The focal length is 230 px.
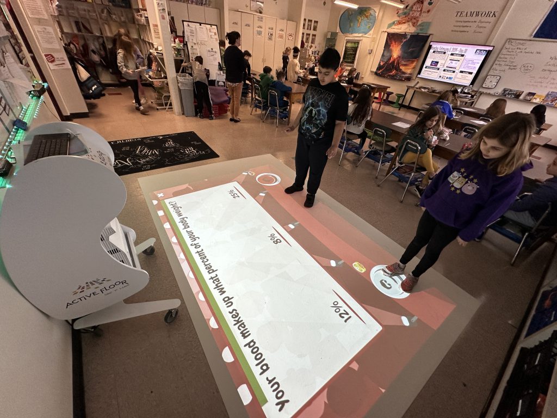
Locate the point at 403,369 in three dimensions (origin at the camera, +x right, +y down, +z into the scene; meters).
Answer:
(0.76, 0.97, 1.42)

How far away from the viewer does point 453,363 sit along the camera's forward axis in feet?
4.87

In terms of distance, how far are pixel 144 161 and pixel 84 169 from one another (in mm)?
2593

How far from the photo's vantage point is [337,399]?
1.27 m

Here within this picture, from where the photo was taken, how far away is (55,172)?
0.90 m

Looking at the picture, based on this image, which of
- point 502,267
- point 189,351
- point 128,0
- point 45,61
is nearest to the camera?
point 189,351

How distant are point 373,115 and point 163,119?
13.3 ft

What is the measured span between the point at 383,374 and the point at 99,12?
29.1ft

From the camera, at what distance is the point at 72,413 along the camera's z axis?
1075 mm

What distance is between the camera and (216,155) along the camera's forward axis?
361 centimetres

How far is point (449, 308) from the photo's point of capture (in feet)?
5.90

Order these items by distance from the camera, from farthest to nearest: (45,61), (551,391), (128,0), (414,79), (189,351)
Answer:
(414,79) → (128,0) → (45,61) → (189,351) → (551,391)

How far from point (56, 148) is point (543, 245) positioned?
426 cm

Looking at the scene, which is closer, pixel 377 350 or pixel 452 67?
pixel 377 350

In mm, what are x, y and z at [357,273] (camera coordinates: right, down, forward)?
(670, 546, 1985)

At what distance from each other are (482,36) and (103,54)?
9937 millimetres

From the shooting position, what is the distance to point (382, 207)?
9.56ft

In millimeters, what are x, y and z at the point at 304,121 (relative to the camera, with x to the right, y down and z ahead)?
(252, -851, 2285)

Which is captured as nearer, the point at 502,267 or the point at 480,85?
the point at 502,267

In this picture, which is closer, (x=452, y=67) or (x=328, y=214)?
(x=328, y=214)

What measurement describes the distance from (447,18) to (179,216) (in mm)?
8731

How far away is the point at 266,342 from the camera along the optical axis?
146 cm

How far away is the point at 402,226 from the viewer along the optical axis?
8.67ft
